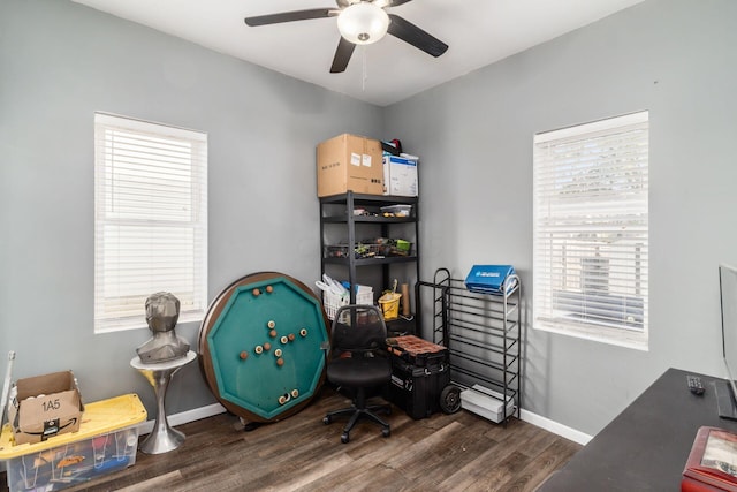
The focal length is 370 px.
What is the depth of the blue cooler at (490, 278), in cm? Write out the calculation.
Opposite edges: (464, 280), (517, 280)
Physical size ~ 39.5 cm
Size in pixels = 517 - 464 = 53 px
Depth = focal length * physical size / size in pixels = 370 * 39.5 / 53 = 275.8 cm
